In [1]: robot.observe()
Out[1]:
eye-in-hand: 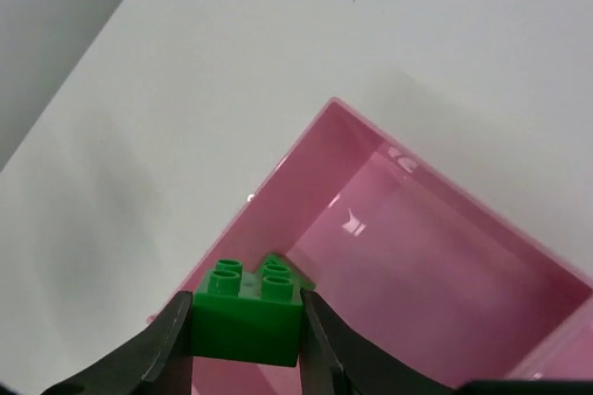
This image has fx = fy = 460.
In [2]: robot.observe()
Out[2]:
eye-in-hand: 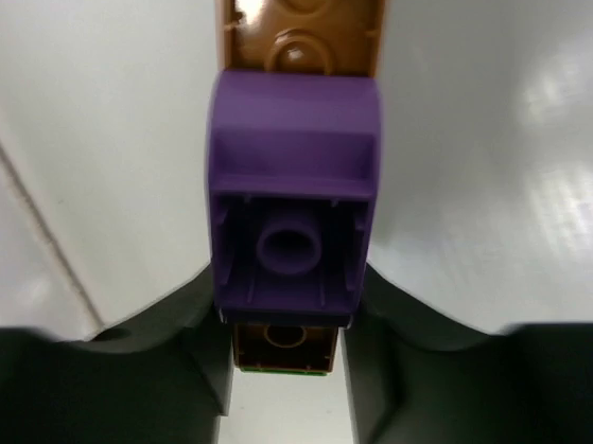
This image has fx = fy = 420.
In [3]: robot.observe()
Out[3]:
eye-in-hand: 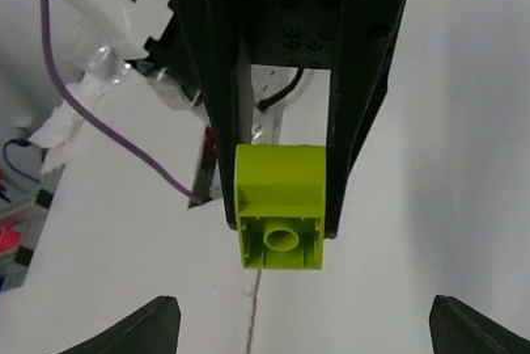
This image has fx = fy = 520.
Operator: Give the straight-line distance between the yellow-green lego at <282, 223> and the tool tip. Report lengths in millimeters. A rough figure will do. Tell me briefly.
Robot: About 49 mm from the yellow-green lego at <282, 223>.
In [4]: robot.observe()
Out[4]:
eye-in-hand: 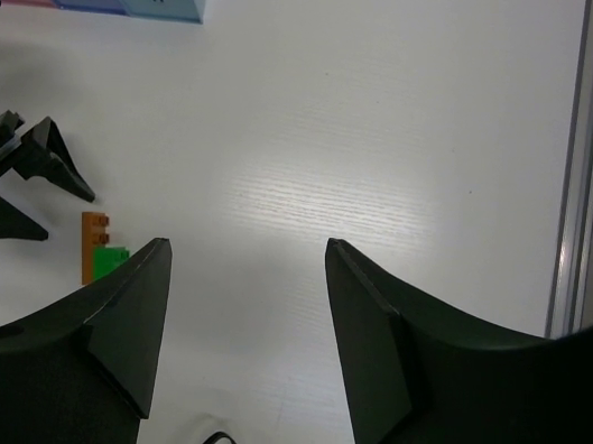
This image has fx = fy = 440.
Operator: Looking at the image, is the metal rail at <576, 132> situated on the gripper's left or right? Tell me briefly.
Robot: Right, that's it.
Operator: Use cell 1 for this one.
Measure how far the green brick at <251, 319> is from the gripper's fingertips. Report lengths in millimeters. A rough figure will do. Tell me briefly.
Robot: Something like 22 mm.
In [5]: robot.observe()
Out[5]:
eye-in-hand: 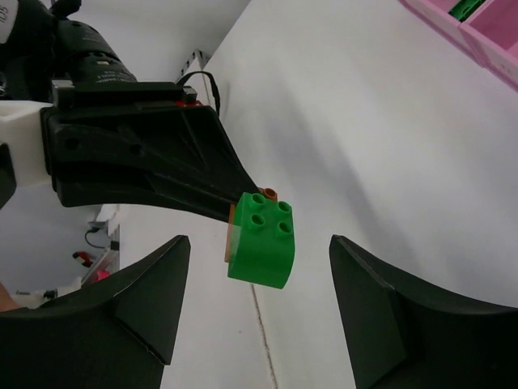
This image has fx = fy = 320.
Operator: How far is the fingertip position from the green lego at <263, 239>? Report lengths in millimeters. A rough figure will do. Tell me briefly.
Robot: Estimated at 19 mm.
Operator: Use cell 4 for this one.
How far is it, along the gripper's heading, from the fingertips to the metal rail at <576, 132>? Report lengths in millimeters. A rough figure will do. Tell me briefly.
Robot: Estimated 213 mm.
